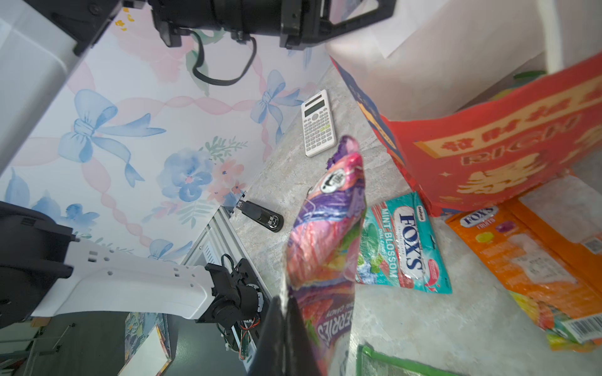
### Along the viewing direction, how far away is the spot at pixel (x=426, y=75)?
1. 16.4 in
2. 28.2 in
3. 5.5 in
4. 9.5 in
4

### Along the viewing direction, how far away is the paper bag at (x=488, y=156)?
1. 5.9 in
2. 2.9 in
1

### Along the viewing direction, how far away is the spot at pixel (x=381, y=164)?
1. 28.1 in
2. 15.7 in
2

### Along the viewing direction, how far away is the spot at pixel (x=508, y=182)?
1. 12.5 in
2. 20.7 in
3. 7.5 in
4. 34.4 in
3

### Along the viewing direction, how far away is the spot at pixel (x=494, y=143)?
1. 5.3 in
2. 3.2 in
1

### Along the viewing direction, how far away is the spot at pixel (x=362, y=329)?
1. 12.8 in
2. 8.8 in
1

